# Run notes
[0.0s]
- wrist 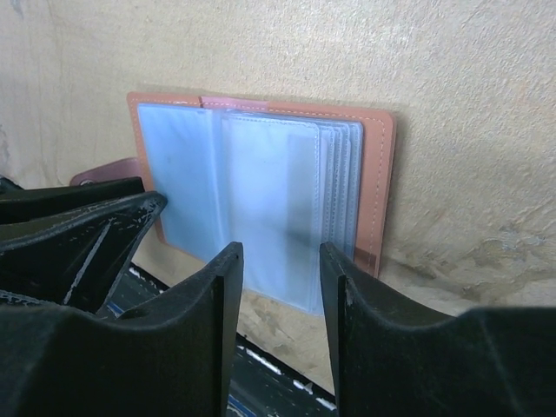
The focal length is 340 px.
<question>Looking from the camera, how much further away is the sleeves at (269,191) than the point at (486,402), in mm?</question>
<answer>128 millimetres</answer>
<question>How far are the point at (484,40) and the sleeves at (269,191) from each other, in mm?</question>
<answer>100 millimetres</answer>
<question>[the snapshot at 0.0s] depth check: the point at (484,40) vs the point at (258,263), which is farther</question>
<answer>the point at (258,263)</answer>
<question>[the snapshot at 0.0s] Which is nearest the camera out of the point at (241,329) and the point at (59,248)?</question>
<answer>the point at (59,248)</answer>
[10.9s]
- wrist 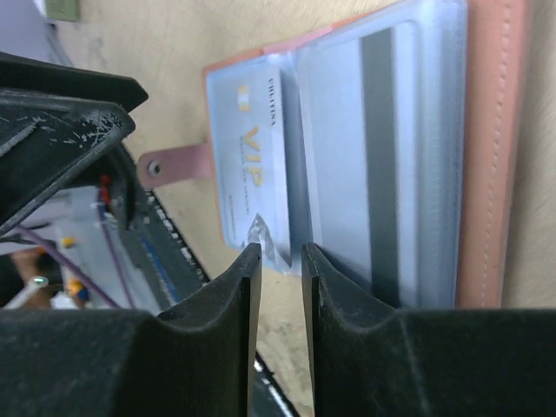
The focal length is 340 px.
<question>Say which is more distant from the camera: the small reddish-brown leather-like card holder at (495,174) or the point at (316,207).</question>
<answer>the point at (316,207)</answer>
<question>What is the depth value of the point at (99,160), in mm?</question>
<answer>377 millimetres</answer>
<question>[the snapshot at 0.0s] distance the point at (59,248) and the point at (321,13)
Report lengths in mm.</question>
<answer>168 millimetres</answer>
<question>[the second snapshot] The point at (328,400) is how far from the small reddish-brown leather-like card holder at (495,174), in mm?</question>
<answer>69 millimetres</answer>
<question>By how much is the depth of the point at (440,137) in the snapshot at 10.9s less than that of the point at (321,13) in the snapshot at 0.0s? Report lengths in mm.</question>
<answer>45 millimetres</answer>
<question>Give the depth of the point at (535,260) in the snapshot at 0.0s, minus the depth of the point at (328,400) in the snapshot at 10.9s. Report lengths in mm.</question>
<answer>47 millimetres</answer>
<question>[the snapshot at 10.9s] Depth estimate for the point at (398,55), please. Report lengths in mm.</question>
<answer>87 millimetres</answer>
